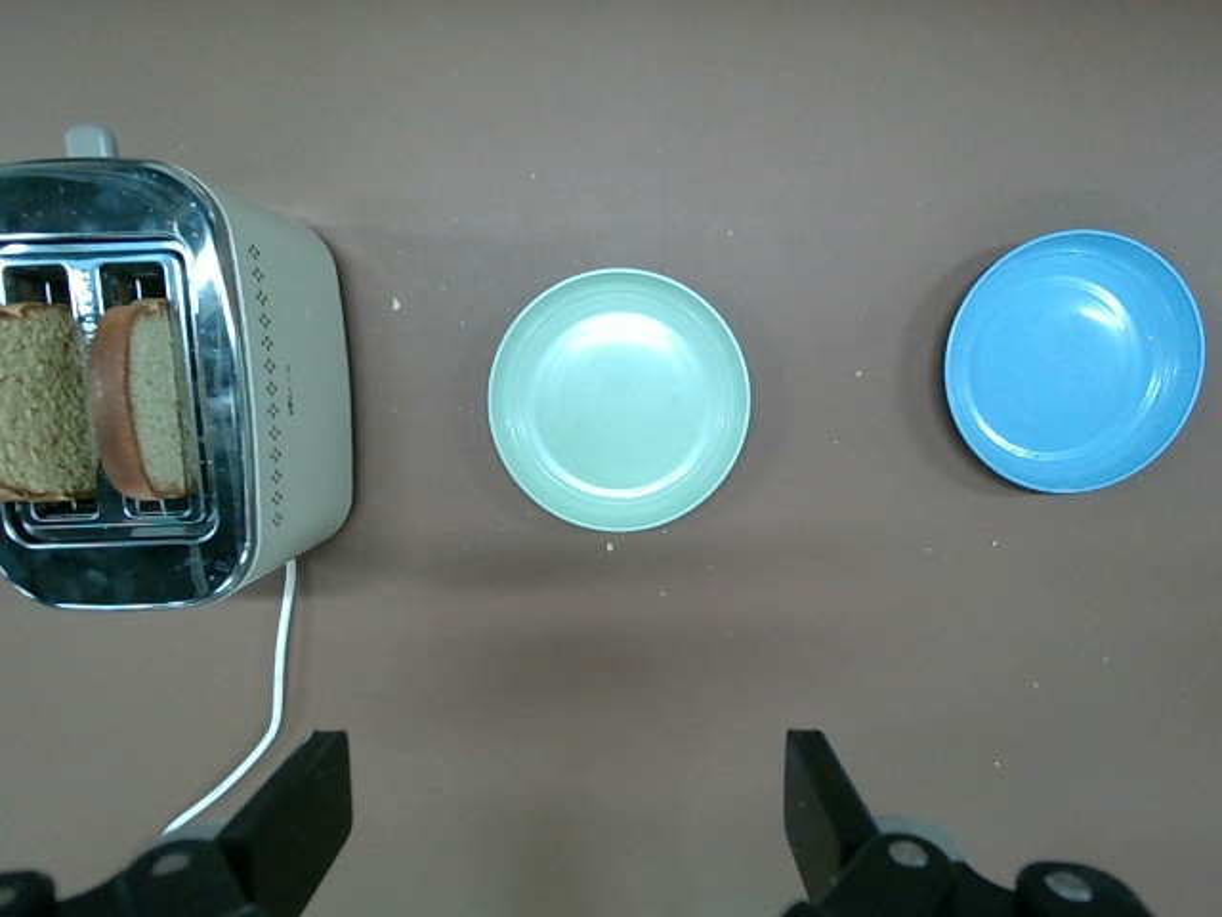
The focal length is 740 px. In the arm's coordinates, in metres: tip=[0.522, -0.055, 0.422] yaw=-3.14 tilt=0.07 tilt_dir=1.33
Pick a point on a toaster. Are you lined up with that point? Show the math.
Toaster: pixel (104, 230)
Going straight down, the gripper lands at: (613, 462)
Gap right in the image ≈ -0.263 m
Gap up in the image ≈ 0.156 m
Image right, in the arm's axes = (cos(yaw), sin(yaw)) = (cos(-3.14), sin(-3.14)) = (-1.000, -0.002)
Image up, in the arm's axes = (-sin(yaw), cos(yaw)) = (0.002, -1.000)
Move = gap right × image right + gap up × image up = -0.263 × (-1.000, -0.002) + 0.156 × (0.002, -1.000) = (0.263, -0.155) m
New position = tip + move = (0.522, -0.055) + (0.263, -0.155) = (0.785, -0.210) m
Distance to move = √(0.263² + (-0.155)²) = 0.305 m
Lined up (within 0.02 m)? 0.305 ≥ 0.02, so no
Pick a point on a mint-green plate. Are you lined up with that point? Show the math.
Mint-green plate: pixel (617, 386)
Going straight down, the gripper lands at: (613, 462)
Gap right in the image ≈ 0.004 m
Gap up in the image ≈ 0.059 m
Image right, in the arm's axes = (cos(yaw), sin(yaw)) = (cos(-3.14), sin(-3.14)) = (-1.000, -0.002)
Image up, in the arm's axes = (-sin(yaw), cos(yaw)) = (0.002, -1.000)
Move = gap right × image right + gap up × image up = 0.004 × (-1.000, -0.002) + 0.059 × (0.002, -1.000) = (-0.004, -0.059) m
New position = tip + move = (0.522, -0.055) + (-0.004, -0.059) = (0.518, -0.114) m
Distance to move = √((-0.004)² + (-0.059)²) = 0.059 m
Lined up (within 0.02 m)? 0.059 ≥ 0.02, so no
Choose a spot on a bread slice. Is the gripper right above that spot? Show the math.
Bread slice: pixel (138, 383)
Going straight down, the gripper lands at: (613, 462)
Gap right in the image ≈ -0.230 m
Gap up in the image ≈ 0.076 m
Image right, in the arm's axes = (cos(yaw), sin(yaw)) = (cos(-3.14), sin(-3.14)) = (-1.000, -0.002)
Image up, in the arm's axes = (-sin(yaw), cos(yaw)) = (0.002, -1.000)
Move = gap right × image right + gap up × image up = -0.230 × (-1.000, -0.002) + 0.076 × (0.002, -1.000) = (0.230, -0.076) m
New position = tip + move = (0.522, -0.055) + (0.230, -0.076) = (0.752, -0.131) m
Distance to move = √(0.230² + (-0.076)²) = 0.242 m
Lined up (within 0.02 m)? 0.242 ≥ 0.02, so no
